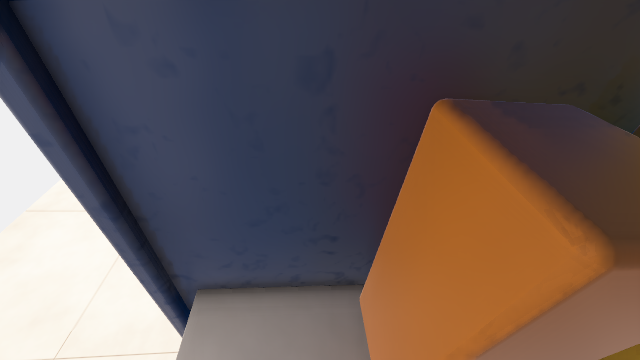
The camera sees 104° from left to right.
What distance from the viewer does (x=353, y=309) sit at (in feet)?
1.262

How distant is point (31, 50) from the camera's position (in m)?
0.169

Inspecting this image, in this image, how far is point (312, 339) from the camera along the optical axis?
0.349m

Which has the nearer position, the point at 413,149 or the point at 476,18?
the point at 476,18

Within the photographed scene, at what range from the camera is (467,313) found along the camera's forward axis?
0.412ft

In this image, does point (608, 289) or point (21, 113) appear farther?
point (21, 113)

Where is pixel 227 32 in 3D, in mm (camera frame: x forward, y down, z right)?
(174, -103, -64)

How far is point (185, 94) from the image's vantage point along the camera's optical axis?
19.9 centimetres

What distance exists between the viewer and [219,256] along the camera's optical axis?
0.341 m

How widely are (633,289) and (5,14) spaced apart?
338 mm

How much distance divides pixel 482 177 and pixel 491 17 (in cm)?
14.0

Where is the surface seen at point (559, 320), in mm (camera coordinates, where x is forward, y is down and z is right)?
(99, 56, 95)

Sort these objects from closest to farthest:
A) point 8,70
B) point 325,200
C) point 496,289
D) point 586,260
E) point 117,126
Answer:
point 586,260, point 496,289, point 8,70, point 117,126, point 325,200

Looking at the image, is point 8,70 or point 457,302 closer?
point 457,302

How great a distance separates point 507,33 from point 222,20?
20.7 cm

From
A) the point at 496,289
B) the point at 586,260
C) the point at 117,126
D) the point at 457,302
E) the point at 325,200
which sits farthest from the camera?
the point at 325,200

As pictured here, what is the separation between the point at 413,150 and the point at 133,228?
0.316 meters

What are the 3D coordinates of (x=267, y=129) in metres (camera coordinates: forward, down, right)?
(0.224, -0.045, -0.047)

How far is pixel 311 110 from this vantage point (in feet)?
0.706

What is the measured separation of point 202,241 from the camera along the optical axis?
1.043 feet

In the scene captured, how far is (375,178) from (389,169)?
18mm

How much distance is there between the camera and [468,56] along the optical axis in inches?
7.70

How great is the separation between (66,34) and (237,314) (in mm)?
359
